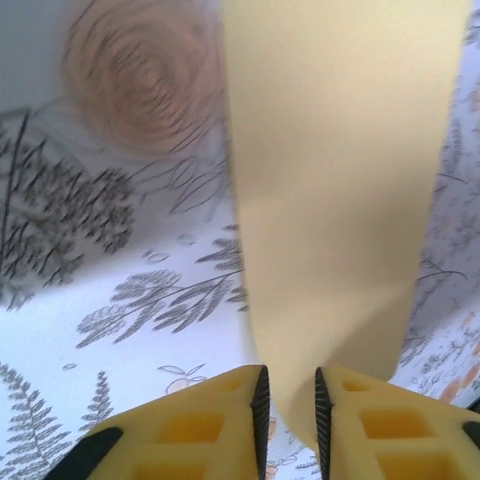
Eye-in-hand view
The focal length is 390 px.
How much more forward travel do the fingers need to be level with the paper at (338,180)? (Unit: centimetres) The paper at (338,180) is 7.3 cm ahead.
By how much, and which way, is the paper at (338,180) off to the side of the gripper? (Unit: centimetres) About 1.8 cm right.
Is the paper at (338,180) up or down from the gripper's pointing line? It's up in the gripper's frame.
